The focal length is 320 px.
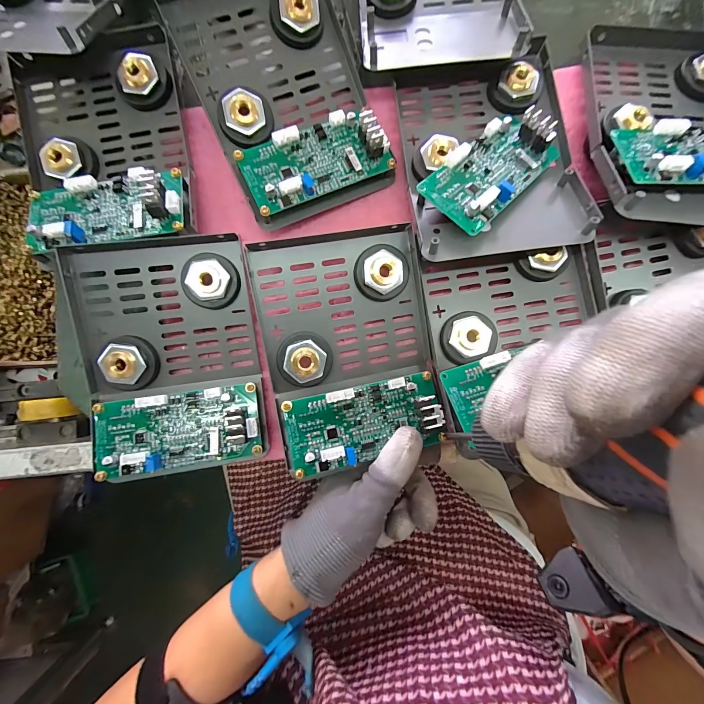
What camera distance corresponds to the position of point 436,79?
0.242 meters

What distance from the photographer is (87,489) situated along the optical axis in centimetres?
88.3

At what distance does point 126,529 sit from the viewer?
920 mm

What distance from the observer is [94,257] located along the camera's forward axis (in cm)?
21.6

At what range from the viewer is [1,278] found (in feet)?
0.942

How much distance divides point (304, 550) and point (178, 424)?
0.387ft

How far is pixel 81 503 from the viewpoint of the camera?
0.875 meters

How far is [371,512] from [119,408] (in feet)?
0.597

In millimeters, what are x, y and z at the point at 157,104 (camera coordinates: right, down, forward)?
(-144, -183, 237)

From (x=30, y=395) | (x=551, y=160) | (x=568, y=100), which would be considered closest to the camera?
(x=551, y=160)

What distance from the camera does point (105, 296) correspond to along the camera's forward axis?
221 millimetres

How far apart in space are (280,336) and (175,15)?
231 millimetres

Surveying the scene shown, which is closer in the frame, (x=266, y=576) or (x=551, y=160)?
(x=266, y=576)

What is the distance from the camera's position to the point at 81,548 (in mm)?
874

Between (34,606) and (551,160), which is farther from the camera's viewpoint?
(34,606)

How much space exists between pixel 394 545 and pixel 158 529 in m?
0.978

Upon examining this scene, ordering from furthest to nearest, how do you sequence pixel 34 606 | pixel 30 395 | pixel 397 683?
pixel 34 606
pixel 30 395
pixel 397 683

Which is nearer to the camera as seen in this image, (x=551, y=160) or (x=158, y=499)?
(x=551, y=160)

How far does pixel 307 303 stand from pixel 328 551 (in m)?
0.158

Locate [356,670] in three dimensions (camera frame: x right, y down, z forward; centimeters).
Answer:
(0.3, 21.6, 21.7)

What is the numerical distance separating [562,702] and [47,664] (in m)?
1.200

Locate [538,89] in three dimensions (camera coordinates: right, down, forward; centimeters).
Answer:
(13.7, -19.3, 23.5)

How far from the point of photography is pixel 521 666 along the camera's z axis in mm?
182
